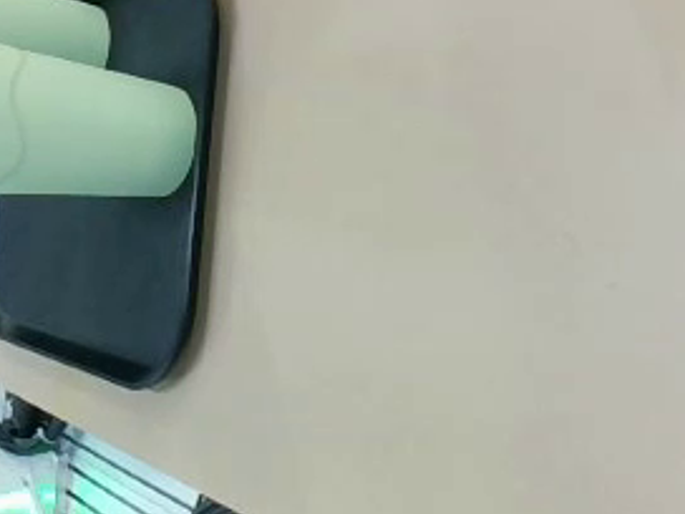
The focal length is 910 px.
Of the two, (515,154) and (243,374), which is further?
(243,374)

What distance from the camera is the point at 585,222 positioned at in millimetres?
323

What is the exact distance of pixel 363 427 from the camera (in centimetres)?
39.9

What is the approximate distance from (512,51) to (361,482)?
19.6 cm

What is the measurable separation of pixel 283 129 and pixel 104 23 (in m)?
0.22

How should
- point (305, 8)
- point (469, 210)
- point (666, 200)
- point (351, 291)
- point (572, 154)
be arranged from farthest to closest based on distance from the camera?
point (305, 8)
point (351, 291)
point (469, 210)
point (572, 154)
point (666, 200)

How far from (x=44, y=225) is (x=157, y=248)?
0.559 ft

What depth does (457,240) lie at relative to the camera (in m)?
0.37

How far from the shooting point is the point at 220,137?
494 millimetres

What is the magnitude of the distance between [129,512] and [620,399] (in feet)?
2.07

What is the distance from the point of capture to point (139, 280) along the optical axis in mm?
549

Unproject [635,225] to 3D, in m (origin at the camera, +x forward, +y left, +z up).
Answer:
(0.308, -0.103, 0.012)

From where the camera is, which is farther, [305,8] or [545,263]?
[305,8]

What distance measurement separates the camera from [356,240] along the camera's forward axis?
41.0 cm

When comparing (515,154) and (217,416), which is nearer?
(515,154)

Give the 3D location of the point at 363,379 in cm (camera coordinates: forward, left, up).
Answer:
(40.1, -1.0, -5.4)

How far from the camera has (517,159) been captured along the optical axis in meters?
0.35

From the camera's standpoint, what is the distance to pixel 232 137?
0.48 m

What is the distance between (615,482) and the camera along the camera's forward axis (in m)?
0.30

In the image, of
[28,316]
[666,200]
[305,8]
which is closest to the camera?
[666,200]

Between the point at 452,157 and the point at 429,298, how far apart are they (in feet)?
0.19

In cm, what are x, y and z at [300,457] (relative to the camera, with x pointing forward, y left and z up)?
(43.0, 1.9, -9.6)

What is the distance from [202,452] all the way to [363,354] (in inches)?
5.45
